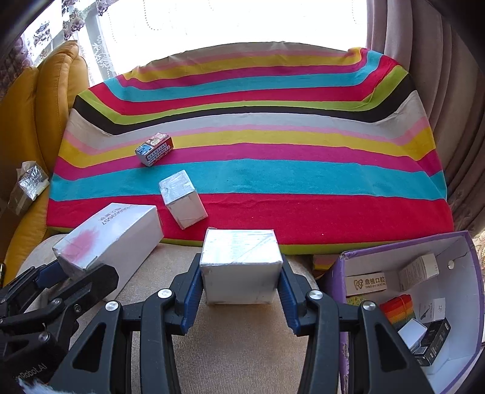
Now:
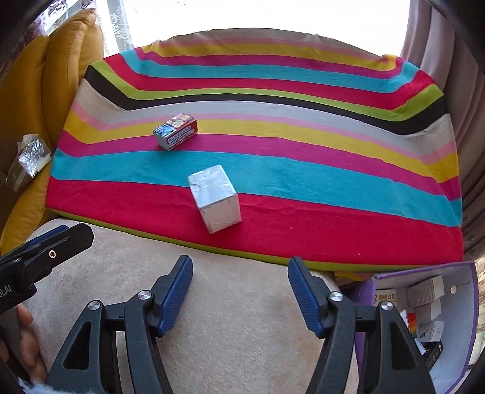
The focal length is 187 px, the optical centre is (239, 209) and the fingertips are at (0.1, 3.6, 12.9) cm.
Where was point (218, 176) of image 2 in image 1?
[181, 178]
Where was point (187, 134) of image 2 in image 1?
[164, 150]
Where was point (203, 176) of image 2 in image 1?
[170, 181]
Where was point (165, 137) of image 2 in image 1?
[144, 155]
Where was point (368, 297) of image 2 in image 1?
[338, 275]
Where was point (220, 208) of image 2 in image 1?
[184, 205]
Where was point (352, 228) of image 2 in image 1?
[314, 212]
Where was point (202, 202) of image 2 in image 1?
[167, 201]
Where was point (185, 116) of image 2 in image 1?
[161, 135]
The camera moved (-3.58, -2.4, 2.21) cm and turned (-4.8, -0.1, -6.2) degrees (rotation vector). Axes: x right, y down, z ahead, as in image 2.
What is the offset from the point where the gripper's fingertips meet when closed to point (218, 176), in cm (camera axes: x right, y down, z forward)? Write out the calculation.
Same point in image 1: (181, 178)
Lens distortion: too large to triangulate
Estimated depth: about 15.8 cm
Right of the camera = (x - centre x) * depth / focal length = (218 - 239) * 15.8 / 187 = -1.8 cm
Down from the camera = (y - centre y) * depth / focal length = (176 - 209) * 15.8 / 187 = -2.8 cm
Offset = (right, down, depth) - fingertips = (-1.8, -2.8, 15.8) - (0.1, 3.6, 12.9) = (-1.9, -6.4, 2.9) cm
If I closed now, would that point be between the fingertips? no
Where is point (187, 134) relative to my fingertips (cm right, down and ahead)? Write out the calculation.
Same point in image 1: (164, 150)
Lens distortion: too large to triangulate
Estimated depth: about 25.0 cm
Right of the camera: about -7.6 cm
Down from the camera: about -11.0 cm
Offset = (right, down, depth) - fingertips = (-7.6, -11.0, 25.0) - (0.1, 3.6, 12.9) = (-7.7, -14.6, 12.1) cm
If I closed now, would that point be between the fingertips? no
